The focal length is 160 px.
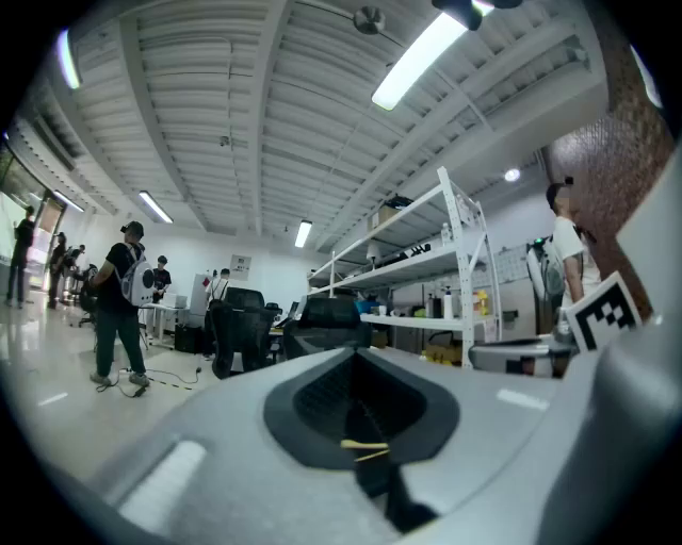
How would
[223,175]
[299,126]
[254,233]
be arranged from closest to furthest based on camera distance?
[299,126] → [223,175] → [254,233]

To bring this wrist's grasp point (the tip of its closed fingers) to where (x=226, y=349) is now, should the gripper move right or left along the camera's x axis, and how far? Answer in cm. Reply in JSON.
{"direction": "left", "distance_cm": 88.0}

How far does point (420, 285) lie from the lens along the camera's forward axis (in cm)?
268.8

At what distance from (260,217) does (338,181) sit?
64.90 inches

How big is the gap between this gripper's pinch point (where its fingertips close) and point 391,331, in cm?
218.5

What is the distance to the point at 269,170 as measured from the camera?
1.78 m

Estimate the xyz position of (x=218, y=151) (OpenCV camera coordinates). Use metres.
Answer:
(-1.541, -1.444, 1.354)

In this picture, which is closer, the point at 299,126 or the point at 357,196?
the point at 299,126

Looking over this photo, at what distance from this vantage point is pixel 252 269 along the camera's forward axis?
3.22 meters

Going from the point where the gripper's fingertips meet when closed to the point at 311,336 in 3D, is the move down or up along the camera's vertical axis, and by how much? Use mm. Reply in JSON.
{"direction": "down", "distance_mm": 287}

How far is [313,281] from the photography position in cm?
359.0

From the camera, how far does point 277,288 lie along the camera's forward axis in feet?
11.17

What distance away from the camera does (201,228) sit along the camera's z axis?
2842mm

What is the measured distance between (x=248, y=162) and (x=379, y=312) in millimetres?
2311

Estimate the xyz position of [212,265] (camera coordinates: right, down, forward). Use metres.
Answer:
(-2.856, -0.115, 2.829)

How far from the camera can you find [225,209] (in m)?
2.52

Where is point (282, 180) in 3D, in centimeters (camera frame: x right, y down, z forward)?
(-88.7, -126.2, 196.7)

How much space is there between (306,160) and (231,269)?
2.73m

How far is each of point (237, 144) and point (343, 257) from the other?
1.92 metres

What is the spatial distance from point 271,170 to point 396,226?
1.75m

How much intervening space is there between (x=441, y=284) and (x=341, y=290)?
1.56 meters

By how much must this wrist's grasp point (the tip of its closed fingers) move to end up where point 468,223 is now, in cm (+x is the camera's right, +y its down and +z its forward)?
(81.4, -37.9, 79.9)

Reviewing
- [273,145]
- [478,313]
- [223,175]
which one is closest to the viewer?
[478,313]

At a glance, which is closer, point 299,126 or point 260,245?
point 299,126

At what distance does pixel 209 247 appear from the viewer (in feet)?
9.43

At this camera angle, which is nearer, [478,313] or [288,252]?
[478,313]

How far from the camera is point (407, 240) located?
61.97 inches
